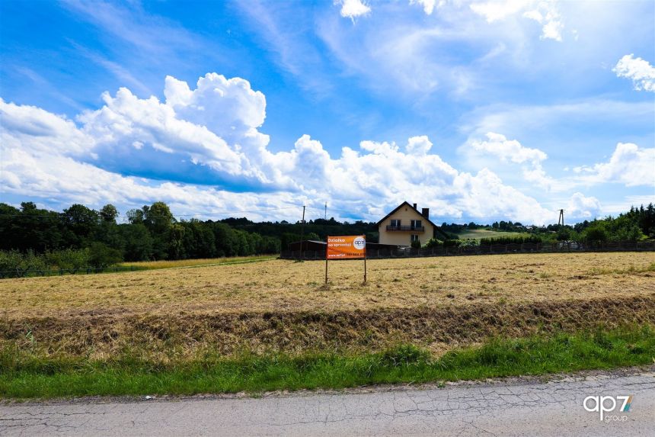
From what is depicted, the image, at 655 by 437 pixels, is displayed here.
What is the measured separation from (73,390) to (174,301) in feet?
21.0

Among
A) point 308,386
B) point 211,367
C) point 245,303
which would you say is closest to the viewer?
point 308,386

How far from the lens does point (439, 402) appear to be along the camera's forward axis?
15.8 ft

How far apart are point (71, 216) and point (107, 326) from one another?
277 feet

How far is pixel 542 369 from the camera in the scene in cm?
582

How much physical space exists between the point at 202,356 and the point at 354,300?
513 centimetres

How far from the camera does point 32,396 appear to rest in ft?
17.8

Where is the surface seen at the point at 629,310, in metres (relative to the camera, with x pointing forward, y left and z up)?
(9.37, -8.14, -2.48)

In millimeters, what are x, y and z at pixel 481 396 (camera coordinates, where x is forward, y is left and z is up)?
(4934, -2189, -2529)

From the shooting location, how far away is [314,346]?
795 cm

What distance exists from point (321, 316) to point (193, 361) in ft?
10.6

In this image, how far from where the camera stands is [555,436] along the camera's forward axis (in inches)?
153

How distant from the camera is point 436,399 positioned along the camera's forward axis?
4.89m

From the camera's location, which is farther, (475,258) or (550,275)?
(475,258)

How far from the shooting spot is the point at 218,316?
8.95 metres

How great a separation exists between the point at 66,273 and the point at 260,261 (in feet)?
79.2

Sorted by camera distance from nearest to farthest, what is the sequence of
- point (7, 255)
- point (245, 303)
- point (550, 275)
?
point (245, 303) → point (550, 275) → point (7, 255)

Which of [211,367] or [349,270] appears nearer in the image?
[211,367]

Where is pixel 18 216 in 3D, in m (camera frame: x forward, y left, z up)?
(64.94, 57.69, 0.28)

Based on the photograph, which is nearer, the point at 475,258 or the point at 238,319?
the point at 238,319

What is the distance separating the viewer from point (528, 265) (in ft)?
78.9

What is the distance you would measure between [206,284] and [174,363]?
11309mm

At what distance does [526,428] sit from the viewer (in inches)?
160
